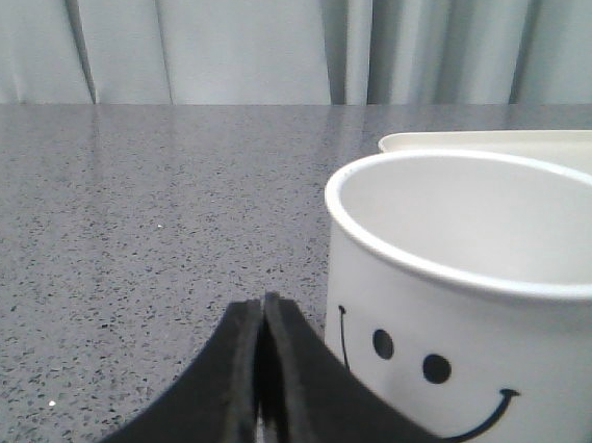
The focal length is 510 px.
Query: Dragging the plate at (x=489, y=142) to the left in the image: toward the centre or away from the centre?
A) toward the centre
B) away from the centre
Result: A)
Query: Which side should I shove the plate at (x=489, y=142) from, right or left, so it slides out of the frame across the more distant side edge?
A) left
B) right
Result: B)
Query: Bucketing x into two bins where bin 0 is the right half, which does the white mug at (x=458, y=334) fall in, column 1 or column 0?
A) column 0
B) column 1
Result: A)
